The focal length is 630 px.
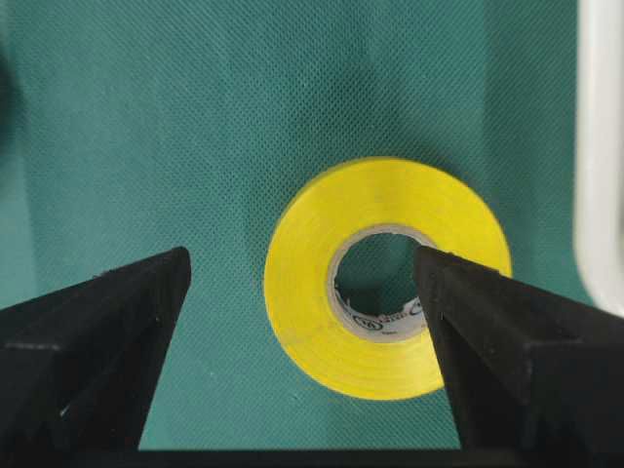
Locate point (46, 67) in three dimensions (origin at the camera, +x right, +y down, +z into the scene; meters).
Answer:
(-0.080, -0.054, 0.193)

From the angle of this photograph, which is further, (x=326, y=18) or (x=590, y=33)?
(x=326, y=18)

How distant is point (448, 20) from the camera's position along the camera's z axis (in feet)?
0.622

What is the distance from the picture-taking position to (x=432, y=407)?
0.688 feet

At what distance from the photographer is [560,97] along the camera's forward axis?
19.3 centimetres

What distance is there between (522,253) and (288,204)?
7.6cm

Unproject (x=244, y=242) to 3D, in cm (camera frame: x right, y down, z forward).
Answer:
(-2.1, 0.0, 20.1)

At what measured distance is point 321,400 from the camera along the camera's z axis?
21.0 centimetres

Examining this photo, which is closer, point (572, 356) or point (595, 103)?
point (572, 356)

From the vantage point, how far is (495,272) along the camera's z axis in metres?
0.127

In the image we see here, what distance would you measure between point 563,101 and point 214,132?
0.107 m

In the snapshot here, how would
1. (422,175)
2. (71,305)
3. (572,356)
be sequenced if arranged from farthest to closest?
(422,175) → (71,305) → (572,356)

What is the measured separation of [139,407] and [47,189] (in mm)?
97

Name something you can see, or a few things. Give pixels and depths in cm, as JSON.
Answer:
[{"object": "yellow tape roll", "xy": [386, 288], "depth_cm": 20.2}]

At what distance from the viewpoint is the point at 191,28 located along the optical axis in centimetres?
19.1

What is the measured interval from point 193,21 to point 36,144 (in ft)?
0.203

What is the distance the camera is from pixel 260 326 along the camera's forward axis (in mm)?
206

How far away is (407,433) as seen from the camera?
212mm
